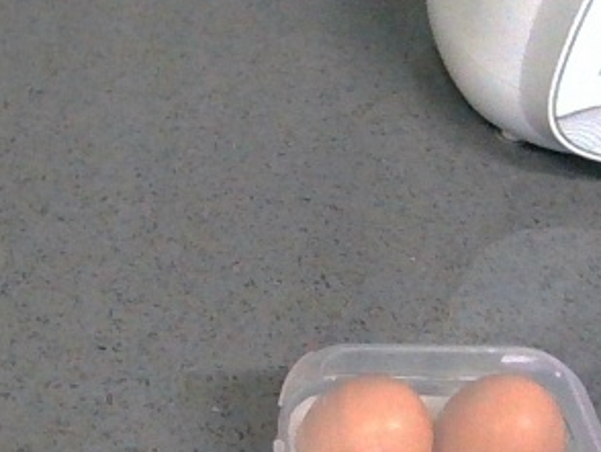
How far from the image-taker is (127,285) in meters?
0.353

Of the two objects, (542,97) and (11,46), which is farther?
(11,46)

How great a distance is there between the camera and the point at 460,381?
0.897ft

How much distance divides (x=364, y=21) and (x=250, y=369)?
34.7cm

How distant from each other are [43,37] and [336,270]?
0.261 meters

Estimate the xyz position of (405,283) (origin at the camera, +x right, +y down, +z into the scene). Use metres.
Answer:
(0.048, 0.027, 0.387)

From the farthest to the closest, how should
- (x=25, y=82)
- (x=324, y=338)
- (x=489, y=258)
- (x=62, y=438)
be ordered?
(x=25, y=82) → (x=489, y=258) → (x=324, y=338) → (x=62, y=438)

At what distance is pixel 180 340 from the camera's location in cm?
33.3

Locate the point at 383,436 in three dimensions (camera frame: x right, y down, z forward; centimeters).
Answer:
(2.5, 6.3, 24.2)

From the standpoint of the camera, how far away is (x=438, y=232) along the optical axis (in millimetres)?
423

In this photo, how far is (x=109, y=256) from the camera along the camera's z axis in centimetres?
36.6

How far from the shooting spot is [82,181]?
406 mm

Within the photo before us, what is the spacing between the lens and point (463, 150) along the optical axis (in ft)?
1.601

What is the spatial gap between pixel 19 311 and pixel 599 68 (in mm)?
300

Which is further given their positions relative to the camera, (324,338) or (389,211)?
(389,211)

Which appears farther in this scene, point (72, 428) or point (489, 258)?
point (489, 258)

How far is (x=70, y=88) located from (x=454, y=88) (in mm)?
241

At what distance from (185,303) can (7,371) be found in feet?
0.268

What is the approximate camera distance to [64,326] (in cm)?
32.8

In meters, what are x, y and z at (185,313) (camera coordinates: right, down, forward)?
(-0.050, 0.038, 0.345)

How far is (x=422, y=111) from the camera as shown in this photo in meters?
0.514

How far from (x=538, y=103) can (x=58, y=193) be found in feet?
0.821

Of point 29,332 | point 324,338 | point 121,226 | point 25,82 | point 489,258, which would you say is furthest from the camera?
point 25,82
